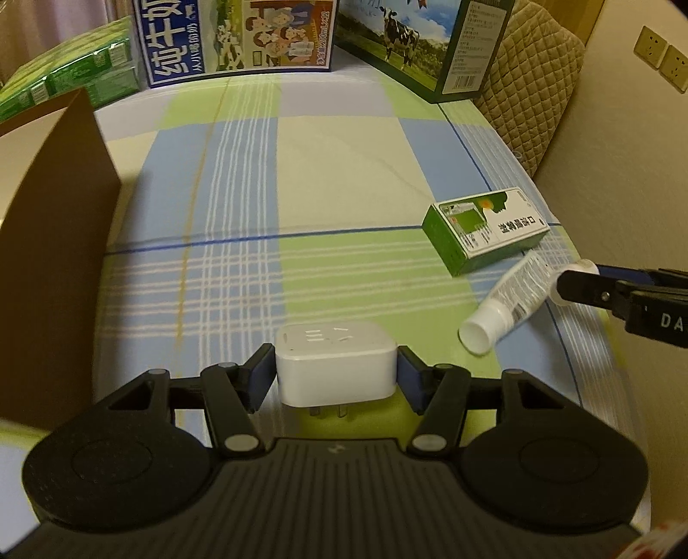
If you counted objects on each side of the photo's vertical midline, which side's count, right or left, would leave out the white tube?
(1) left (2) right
1
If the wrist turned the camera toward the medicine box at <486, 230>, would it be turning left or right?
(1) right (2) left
1
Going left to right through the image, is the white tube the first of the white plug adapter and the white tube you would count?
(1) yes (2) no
2
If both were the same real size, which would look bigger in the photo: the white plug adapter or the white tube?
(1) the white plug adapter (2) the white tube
1
